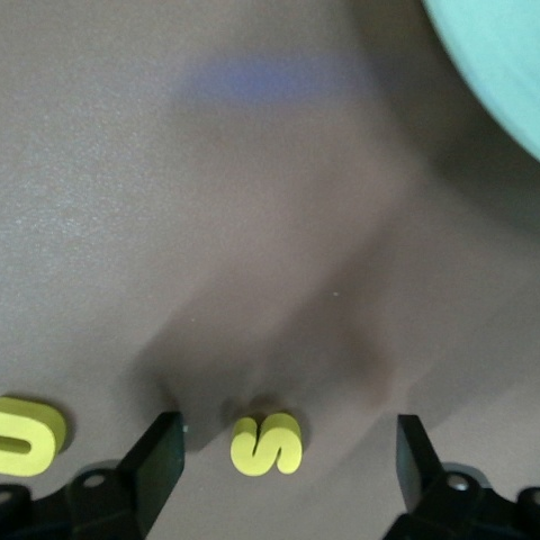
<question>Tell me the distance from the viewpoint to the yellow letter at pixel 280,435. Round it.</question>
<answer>The yellow letter at pixel 280,435 is at a depth of 6 inches.</answer>
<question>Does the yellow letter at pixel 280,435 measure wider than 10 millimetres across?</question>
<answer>yes</answer>
